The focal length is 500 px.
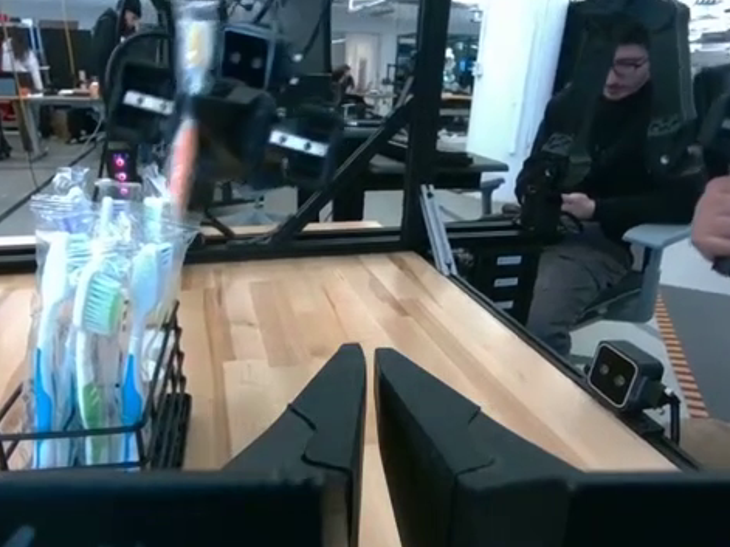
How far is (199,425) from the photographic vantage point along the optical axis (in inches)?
12.65

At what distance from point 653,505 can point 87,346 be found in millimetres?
196

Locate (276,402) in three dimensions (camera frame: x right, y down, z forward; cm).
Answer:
(-6.2, 9.0, 34.7)

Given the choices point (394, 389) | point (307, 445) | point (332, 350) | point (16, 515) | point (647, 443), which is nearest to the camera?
point (16, 515)

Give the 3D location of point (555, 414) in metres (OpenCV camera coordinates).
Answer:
(0.128, 0.096, 0.349)

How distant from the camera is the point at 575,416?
34.9cm

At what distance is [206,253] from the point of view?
0.568 metres

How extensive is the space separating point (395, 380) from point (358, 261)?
518 mm

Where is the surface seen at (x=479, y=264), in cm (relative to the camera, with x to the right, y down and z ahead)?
(14.8, -1.2, 67.2)

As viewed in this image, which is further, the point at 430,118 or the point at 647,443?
the point at 430,118

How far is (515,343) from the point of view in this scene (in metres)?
0.433

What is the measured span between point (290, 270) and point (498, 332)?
23.4cm

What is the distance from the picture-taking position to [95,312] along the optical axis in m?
0.185

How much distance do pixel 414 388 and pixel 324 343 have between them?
337 mm

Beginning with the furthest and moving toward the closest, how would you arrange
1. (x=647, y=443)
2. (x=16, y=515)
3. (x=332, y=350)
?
(x=332, y=350)
(x=647, y=443)
(x=16, y=515)

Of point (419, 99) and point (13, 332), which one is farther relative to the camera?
point (419, 99)

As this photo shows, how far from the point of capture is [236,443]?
309 millimetres

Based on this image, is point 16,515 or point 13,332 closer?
point 16,515

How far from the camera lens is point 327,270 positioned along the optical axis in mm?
569

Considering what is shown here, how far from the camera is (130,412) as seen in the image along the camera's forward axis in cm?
19.7

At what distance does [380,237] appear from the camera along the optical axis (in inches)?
25.53

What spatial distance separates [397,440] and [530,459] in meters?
0.027

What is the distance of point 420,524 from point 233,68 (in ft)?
1.084
